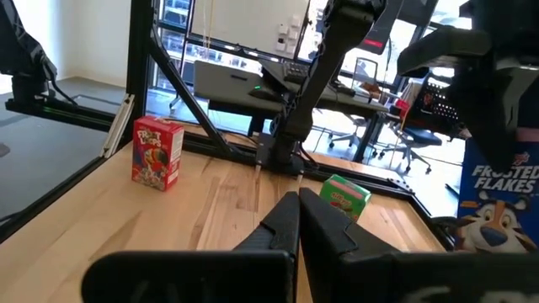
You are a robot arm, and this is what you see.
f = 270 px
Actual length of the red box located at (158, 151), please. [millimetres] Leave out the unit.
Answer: 127
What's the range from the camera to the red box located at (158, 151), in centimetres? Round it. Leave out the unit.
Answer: 48
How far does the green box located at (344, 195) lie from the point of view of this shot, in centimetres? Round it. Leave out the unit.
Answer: 43
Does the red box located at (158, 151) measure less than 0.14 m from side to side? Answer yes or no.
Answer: Yes.
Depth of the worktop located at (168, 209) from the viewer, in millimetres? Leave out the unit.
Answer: 465
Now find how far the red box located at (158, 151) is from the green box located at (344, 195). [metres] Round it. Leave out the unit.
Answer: 0.32
